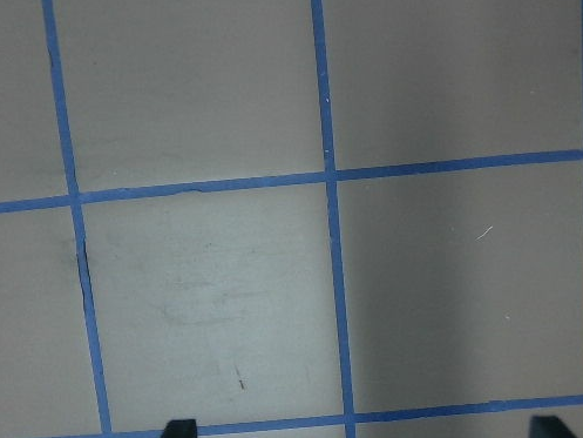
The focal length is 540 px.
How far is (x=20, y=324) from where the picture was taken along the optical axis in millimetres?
538

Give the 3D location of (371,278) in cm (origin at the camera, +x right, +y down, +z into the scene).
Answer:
(7.6, 5.7, 51.6)

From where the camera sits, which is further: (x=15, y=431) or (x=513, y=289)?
(x=15, y=431)

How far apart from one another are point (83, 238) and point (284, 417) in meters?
0.260

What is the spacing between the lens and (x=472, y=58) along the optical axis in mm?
489

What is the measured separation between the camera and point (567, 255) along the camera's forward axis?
502 millimetres

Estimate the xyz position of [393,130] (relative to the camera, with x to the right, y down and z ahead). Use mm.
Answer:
(95, -81, 500)

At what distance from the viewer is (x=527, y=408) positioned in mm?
520

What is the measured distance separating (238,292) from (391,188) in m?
0.176

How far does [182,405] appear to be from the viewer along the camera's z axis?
539 mm

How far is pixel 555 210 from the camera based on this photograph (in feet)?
1.636

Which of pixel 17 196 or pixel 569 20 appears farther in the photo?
pixel 17 196

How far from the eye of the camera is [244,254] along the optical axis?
1.705 ft

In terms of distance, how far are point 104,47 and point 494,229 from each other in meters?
0.397

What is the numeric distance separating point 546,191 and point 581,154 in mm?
47

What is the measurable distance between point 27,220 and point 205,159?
0.590 feet

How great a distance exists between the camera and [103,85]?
1.673ft

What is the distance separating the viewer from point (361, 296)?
0.518 meters

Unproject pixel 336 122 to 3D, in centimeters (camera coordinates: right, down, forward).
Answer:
(4.1, -8.9, 50.3)

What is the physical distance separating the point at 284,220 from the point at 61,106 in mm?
230

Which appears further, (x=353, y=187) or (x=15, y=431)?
(x=15, y=431)
